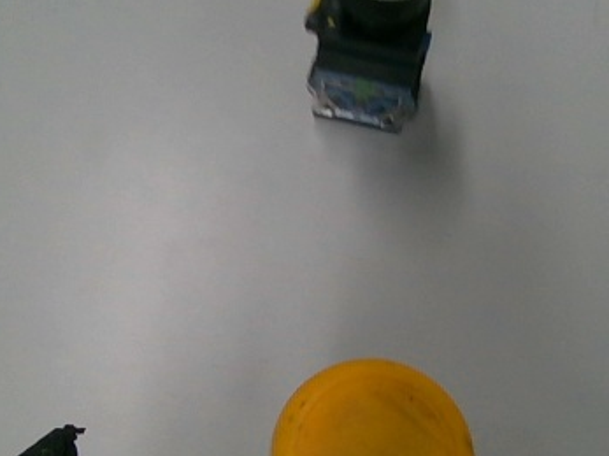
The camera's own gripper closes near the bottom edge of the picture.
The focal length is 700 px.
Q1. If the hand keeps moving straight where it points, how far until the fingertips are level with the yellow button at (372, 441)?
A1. ~0.8 in

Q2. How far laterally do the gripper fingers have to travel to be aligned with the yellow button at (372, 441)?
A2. 0.2 in to the right

